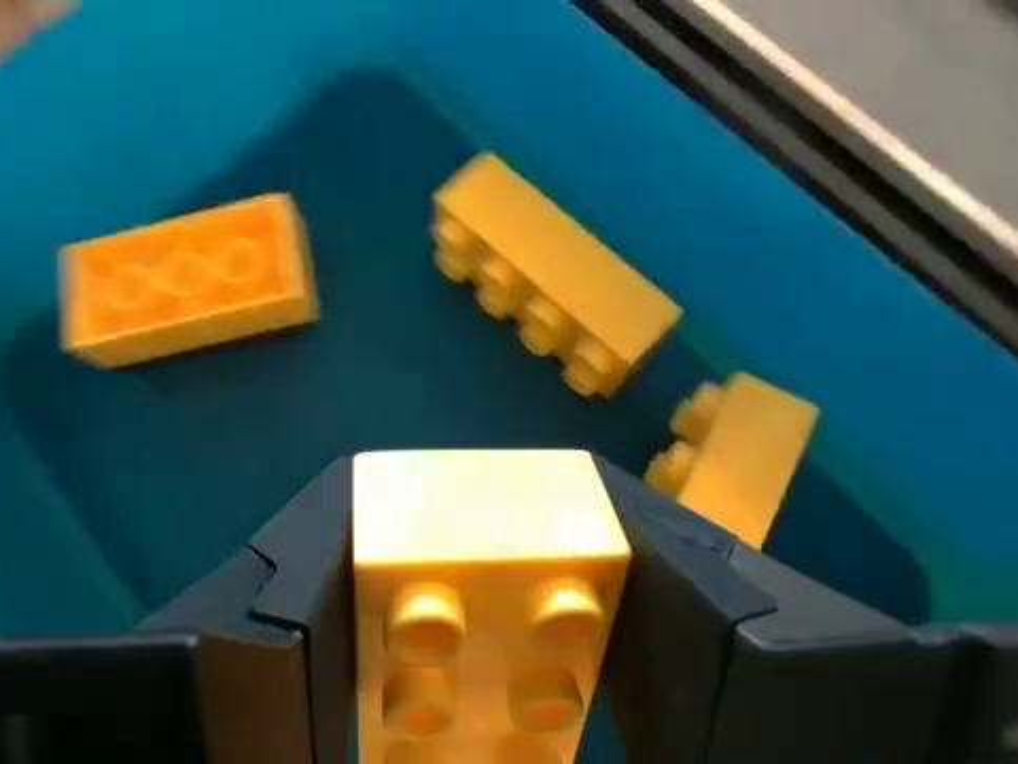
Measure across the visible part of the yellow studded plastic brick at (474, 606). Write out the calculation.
Physical span ≈ 3.2 cm
Endpoints: (355, 606), (618, 606)
Span in the image = 618 − 355 = 263 px
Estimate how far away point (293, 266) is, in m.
0.195
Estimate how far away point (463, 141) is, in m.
0.215
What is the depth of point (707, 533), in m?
0.078
